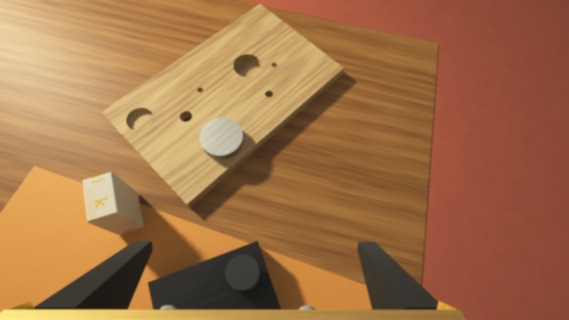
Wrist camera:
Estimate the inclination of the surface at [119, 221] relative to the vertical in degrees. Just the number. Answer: 0
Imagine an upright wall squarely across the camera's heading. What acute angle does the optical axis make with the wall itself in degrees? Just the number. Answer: 23
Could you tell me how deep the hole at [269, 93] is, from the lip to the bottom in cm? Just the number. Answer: 0.7
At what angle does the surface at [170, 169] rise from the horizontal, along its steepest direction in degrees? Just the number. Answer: 0
